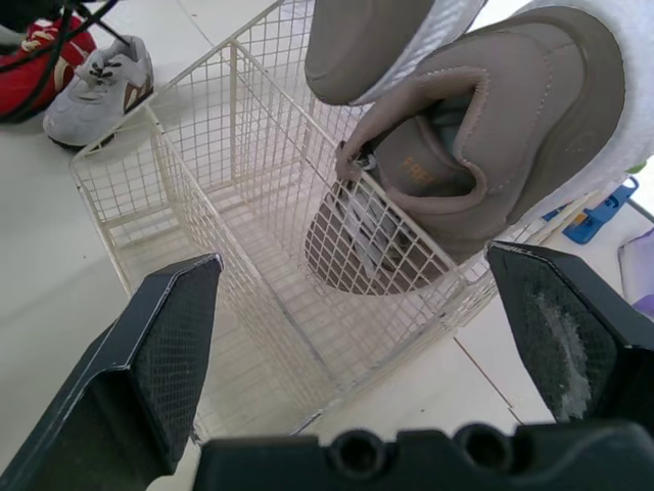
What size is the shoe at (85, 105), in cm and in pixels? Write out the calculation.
Physical span ≈ 14.9 cm
Edges: (50, 137), (146, 51)
Apparent span = √((146 - 50)² + (137 - 51)²) = 129 px
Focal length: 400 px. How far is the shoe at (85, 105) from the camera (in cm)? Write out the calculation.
Distance = focal length · physical span / apparent span = 400 · 14.9 / 129 = 46.2 cm
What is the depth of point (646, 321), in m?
0.062
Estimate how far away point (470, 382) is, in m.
0.372
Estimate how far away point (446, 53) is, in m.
0.154
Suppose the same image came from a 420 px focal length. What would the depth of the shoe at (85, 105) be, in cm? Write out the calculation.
Distance = focal length · physical span / apparent span = 420 · 14.9 / 129 = 48.5 cm
